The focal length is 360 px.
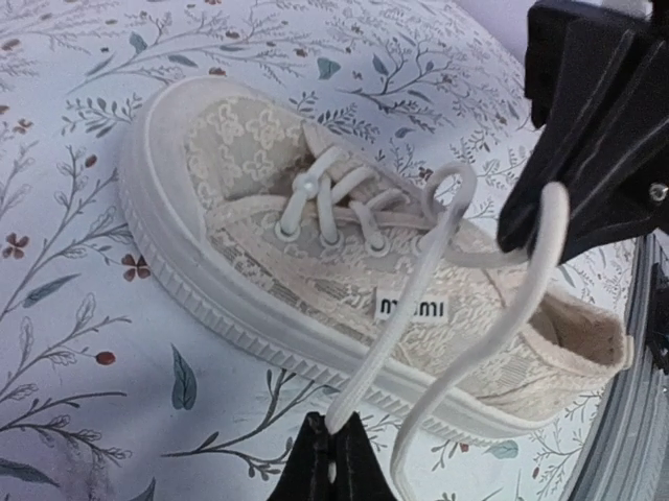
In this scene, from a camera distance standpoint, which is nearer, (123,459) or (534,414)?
(123,459)

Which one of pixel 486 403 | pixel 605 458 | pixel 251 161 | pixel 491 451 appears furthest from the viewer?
pixel 605 458

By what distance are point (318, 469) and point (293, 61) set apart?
0.854ft

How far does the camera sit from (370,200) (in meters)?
0.131

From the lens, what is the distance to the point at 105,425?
0.106m

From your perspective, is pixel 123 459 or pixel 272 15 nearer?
pixel 123 459

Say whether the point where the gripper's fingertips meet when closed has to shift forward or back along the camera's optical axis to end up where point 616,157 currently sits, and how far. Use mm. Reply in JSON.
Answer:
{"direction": "back", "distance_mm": 30}

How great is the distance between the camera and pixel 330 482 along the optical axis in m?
0.066

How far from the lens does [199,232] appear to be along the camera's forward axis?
111 mm

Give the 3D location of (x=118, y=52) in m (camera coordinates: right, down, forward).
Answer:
(-0.142, -0.129, 0.185)

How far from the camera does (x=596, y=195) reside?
0.066 metres

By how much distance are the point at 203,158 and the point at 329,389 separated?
110mm

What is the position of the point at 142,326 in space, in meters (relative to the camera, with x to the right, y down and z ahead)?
(-0.078, 0.033, 0.130)

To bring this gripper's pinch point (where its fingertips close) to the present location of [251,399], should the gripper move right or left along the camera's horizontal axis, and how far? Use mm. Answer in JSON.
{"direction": "left", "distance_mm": 33}

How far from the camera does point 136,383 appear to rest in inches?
4.69

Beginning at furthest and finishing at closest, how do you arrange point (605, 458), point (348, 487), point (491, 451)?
point (605, 458) > point (491, 451) > point (348, 487)

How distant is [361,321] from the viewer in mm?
114

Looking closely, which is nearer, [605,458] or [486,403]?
[486,403]

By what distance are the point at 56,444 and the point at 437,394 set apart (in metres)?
0.138

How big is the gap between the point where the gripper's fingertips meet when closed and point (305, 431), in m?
0.017

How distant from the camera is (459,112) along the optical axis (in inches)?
12.09

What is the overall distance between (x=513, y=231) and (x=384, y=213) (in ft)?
0.186

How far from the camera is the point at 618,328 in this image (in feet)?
0.384

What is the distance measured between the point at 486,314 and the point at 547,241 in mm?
58

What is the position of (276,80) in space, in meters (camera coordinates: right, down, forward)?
(-0.038, -0.114, 0.226)

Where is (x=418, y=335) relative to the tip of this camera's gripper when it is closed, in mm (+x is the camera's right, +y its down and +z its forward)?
(29, -22, 20)

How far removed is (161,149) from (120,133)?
0.077 metres
